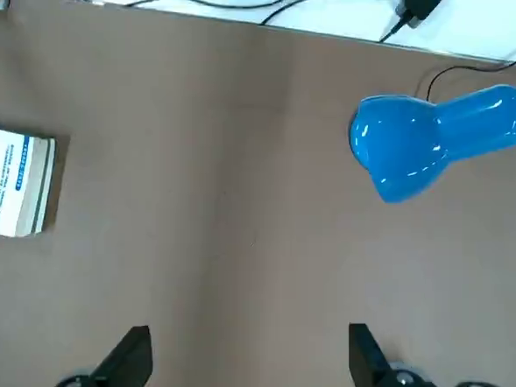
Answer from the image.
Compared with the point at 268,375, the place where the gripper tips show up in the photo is higher.
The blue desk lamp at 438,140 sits 9.1 in from the gripper's fingertips.
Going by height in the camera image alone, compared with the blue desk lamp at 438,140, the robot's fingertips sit lower.
